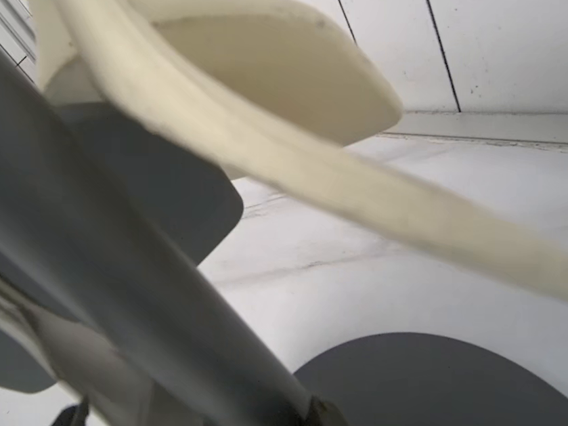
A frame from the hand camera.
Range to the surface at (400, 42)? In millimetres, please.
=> 287 mm
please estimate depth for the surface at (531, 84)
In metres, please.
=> 0.269 m
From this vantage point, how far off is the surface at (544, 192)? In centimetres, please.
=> 23.2 cm
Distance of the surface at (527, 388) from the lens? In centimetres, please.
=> 18.5 cm
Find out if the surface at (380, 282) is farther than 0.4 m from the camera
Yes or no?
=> no
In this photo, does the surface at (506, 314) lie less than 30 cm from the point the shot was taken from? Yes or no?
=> yes
